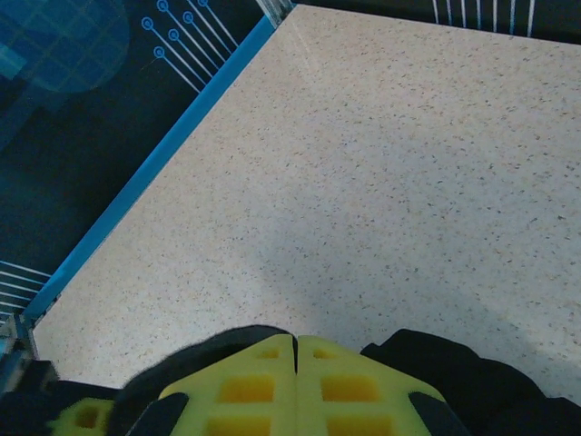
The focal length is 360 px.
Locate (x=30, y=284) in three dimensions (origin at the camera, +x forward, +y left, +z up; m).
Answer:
(0.618, 0.460, -0.111)

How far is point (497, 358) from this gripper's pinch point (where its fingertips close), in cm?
24.1

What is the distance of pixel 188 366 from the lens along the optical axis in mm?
134

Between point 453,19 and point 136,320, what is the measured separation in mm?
544

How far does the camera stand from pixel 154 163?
0.616 meters

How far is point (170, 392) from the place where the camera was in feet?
0.210

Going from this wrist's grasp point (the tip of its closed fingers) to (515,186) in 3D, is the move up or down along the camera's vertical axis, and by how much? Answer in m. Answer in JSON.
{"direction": "up", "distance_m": 0.065}

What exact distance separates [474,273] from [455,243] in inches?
1.22

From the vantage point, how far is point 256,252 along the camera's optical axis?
1.371ft

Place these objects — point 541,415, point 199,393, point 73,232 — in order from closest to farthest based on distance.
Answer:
point 199,393, point 541,415, point 73,232

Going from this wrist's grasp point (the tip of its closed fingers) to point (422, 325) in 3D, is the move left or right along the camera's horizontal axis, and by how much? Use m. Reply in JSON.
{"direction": "right", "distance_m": 0.110}

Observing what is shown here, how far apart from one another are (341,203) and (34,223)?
51.2 centimetres

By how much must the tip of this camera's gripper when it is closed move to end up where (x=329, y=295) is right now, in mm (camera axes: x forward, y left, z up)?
(259, -35, -39)

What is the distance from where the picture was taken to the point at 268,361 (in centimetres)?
7.6

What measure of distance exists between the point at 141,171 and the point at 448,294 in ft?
1.769

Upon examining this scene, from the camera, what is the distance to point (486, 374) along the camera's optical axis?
0.229 metres

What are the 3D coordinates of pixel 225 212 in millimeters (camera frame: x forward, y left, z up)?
(471, 88, 13)

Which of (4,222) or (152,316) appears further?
(4,222)

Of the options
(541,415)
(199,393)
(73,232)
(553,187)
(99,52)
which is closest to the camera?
(199,393)

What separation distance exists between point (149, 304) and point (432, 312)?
35.3 centimetres

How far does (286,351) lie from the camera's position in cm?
8.0

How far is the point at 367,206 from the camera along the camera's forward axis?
373 mm

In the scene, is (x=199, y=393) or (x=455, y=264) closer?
(x=199, y=393)

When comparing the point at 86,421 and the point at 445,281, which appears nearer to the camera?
the point at 86,421

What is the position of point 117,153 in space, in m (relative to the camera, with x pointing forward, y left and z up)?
(0.605, 0.298, 0.116)

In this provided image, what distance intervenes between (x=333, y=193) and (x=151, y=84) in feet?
1.271

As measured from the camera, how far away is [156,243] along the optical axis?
51.2 cm
